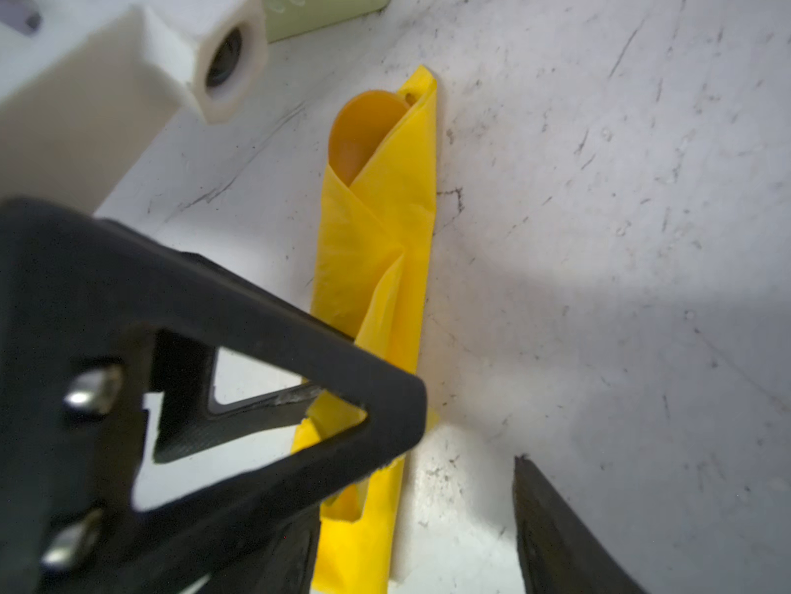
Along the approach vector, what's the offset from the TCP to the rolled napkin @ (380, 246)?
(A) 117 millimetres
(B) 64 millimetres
B
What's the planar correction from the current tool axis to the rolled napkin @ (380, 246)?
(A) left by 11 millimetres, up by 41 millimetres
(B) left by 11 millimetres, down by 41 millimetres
A
